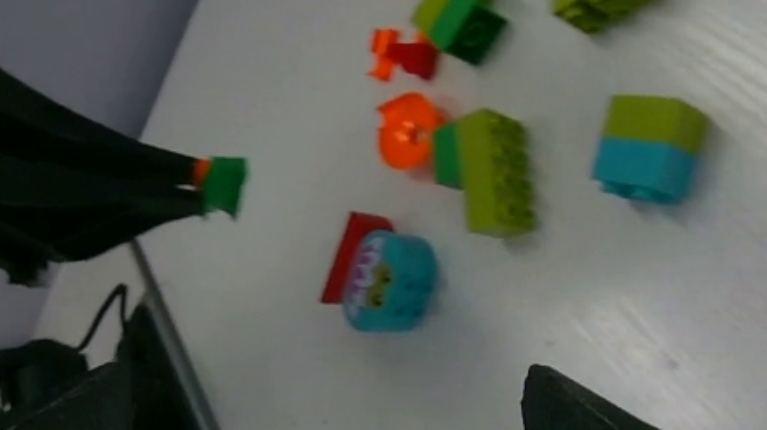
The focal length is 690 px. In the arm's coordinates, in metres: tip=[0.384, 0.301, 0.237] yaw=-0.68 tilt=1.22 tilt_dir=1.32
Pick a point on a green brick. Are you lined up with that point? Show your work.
Green brick: at (637, 117)
Going straight down, the gripper lands at: (721, 385)
Error right in the picture ≈ -0.013 m
Error up in the picture ≈ 0.114 m
Picture right, in the arm's axes = (cos(yaw), sin(yaw)) = (cos(-0.68), sin(-0.68)) = (0.778, -0.629)
Picture up, in the arm's axes = (-sin(yaw), cos(yaw)) = (0.629, 0.778)
Move = error right × picture right + error up × picture up = -0.013 × (0.778, -0.629) + 0.114 × (0.629, 0.778) = (0.062, 0.097) m
Target = tip + move = (0.384, 0.301) + (0.062, 0.097) = (0.446, 0.398) m
Distance to move = √(0.062² + 0.097²) = 0.115 m
Lined up (within 0.02 m)? 0.115 ≥ 0.02, so no
